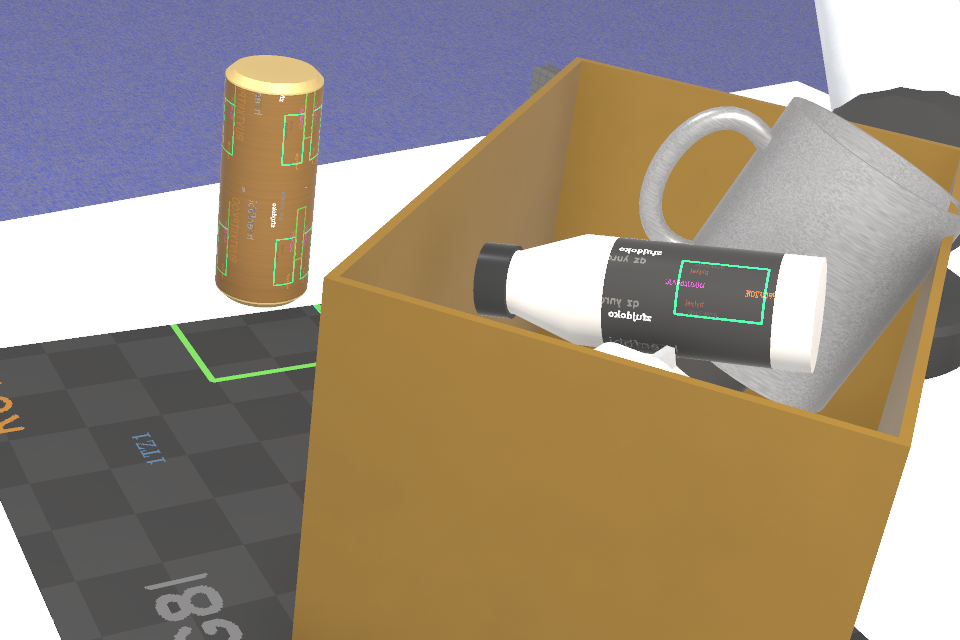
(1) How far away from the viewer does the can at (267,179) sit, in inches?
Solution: 31.4 inches
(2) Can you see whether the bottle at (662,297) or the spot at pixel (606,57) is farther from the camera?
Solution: the spot at pixel (606,57)
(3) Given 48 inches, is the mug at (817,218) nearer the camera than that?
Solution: yep
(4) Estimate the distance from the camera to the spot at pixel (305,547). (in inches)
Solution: 21.9 inches
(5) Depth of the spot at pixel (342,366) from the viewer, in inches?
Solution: 20.3 inches
